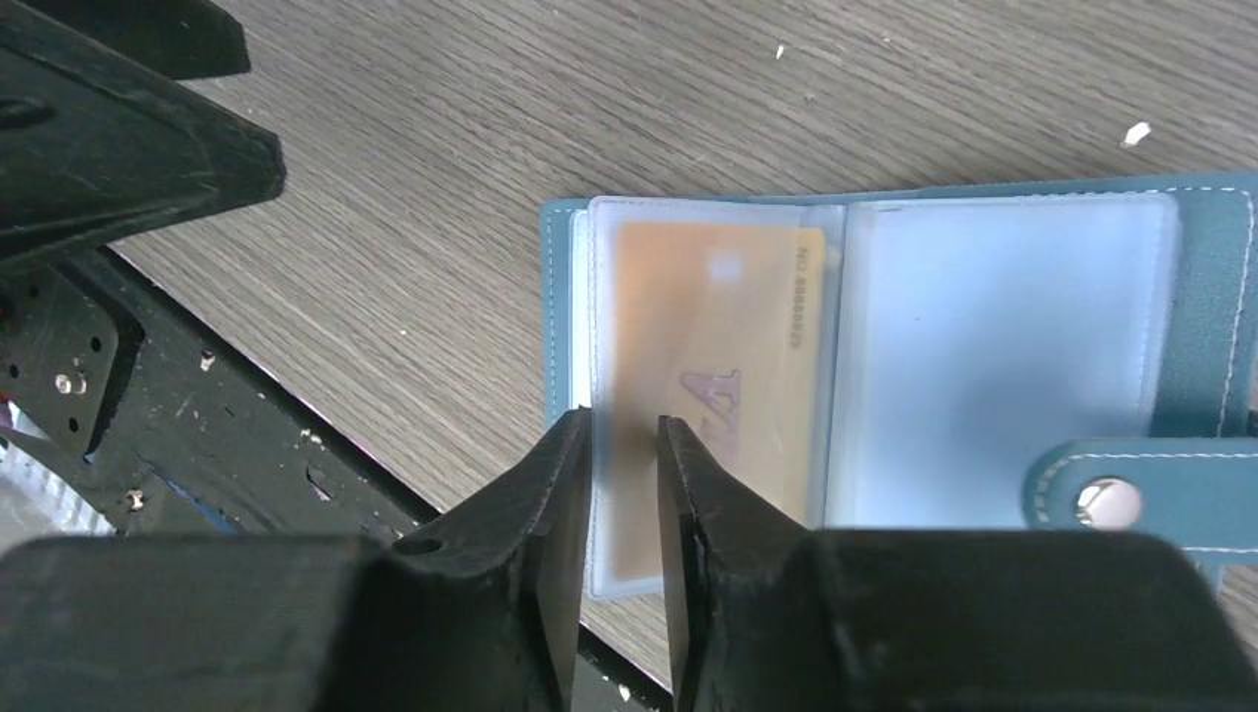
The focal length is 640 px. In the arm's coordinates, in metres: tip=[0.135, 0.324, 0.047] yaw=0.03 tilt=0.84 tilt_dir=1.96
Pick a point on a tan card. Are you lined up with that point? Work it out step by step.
Tan card: pixel (718, 282)
Going straight down, the gripper lands at: (619, 430)
Gap right in the picture ≈ 0.020 m
Gap up in the picture ≈ 0.034 m
Picture right, in the arm's axes = (cos(yaw), sin(yaw)) = (cos(0.03), sin(0.03)) = (1.000, 0.030)
Picture up, in the arm's axes = (-sin(yaw), cos(yaw)) = (-0.030, 1.000)
Move = gap right · picture right + gap up · picture up = 0.020 · (1.000, 0.030) + 0.034 · (-0.030, 1.000) = (0.019, 0.035) m
Target = tip + move = (0.135, 0.324) + (0.019, 0.035) = (0.154, 0.359) m
Length of the move = √(0.019² + 0.035²) = 0.040 m
Lined up (within 0.02 m)? 0.040 ≥ 0.02, so no
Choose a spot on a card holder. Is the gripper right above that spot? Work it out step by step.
Card holder: pixel (1172, 407)
Going straight down, the gripper lands at: (619, 430)
Gap right in the picture ≈ 0.114 m
Gap up in the picture ≈ 0.009 m
Picture right, in the arm's axes = (cos(yaw), sin(yaw)) = (cos(0.03), sin(0.03)) = (1.000, 0.030)
Picture up, in the arm's axes = (-sin(yaw), cos(yaw)) = (-0.030, 1.000)
Move = gap right · picture right + gap up · picture up = 0.114 · (1.000, 0.030) + 0.009 · (-0.030, 1.000) = (0.114, 0.012) m
Target = tip + move = (0.135, 0.324) + (0.114, 0.012) = (0.249, 0.336) m
Length of the move = √(0.114² + 0.012²) = 0.115 m
Lined up (within 0.02 m)? 0.115 ≥ 0.02, so no
